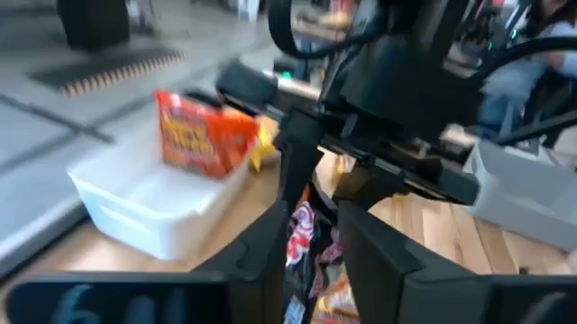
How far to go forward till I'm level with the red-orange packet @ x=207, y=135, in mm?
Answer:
Roughly 285 mm
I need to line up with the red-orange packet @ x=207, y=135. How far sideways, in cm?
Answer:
12.2 cm to the left
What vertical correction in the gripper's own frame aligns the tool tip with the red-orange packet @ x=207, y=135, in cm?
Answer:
4.2 cm down
